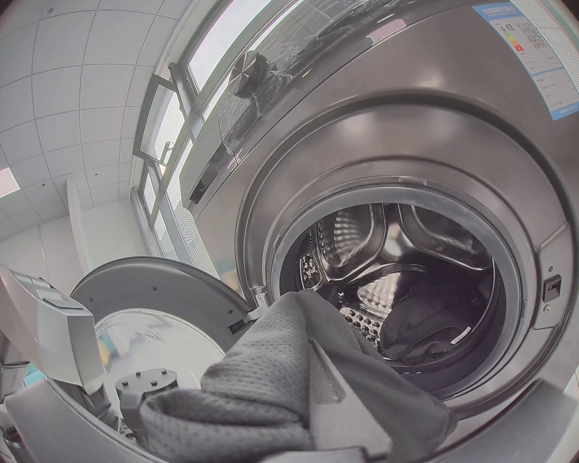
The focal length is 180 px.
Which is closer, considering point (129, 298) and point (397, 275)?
point (129, 298)

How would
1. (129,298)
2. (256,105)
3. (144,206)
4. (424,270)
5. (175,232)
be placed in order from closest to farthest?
(256,105)
(129,298)
(424,270)
(175,232)
(144,206)

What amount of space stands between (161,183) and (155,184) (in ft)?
0.497

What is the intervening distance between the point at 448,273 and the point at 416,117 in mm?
381

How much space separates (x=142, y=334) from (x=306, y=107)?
0.382 metres

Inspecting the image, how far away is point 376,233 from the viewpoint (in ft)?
1.367

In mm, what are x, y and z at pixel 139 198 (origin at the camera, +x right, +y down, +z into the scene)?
(-2763, -632, 2673)

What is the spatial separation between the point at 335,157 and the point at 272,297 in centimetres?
22.1

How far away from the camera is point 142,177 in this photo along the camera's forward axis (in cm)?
246.1

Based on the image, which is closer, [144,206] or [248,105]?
[248,105]

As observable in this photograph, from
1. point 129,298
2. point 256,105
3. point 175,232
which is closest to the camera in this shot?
point 256,105

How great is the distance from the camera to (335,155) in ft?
0.524

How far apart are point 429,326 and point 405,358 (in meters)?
0.063

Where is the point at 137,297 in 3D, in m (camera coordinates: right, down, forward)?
(-0.245, 0.105, 0.222)

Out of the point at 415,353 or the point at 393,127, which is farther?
the point at 415,353

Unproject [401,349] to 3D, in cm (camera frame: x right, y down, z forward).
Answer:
(18.2, 18.9, 22.5)

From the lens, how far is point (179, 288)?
0.248 meters

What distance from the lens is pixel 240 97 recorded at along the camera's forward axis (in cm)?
18.5

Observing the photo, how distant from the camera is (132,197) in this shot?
258.2 cm

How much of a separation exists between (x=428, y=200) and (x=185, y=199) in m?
0.394

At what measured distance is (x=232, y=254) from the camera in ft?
1.000

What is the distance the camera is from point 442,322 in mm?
204

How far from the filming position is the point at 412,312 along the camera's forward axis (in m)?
0.261
